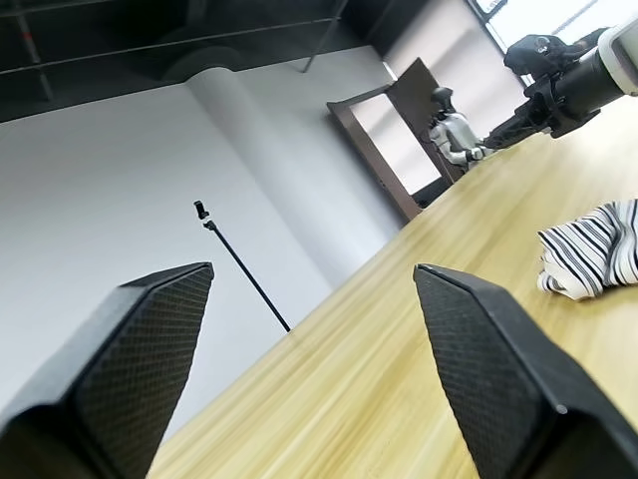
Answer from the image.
Depth of the spot at (340, 370) from the viewer, in inches? Return JSON.
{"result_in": 21.2}

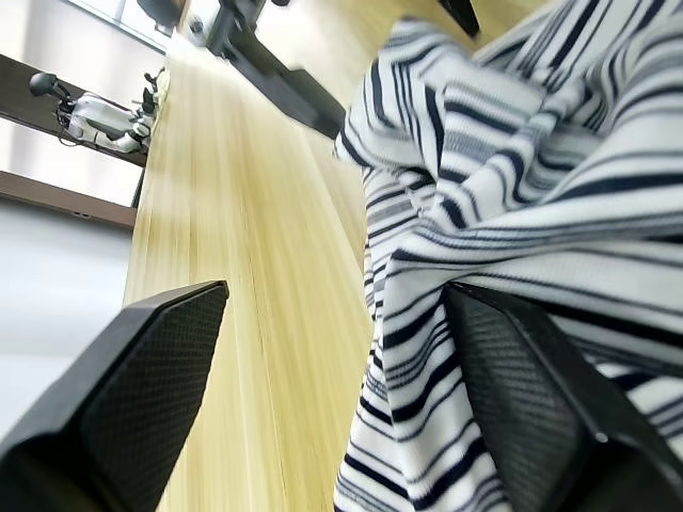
Depth of the spot at (470, 275) from the viewer, in inches? Return JSON.
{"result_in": 3.4}

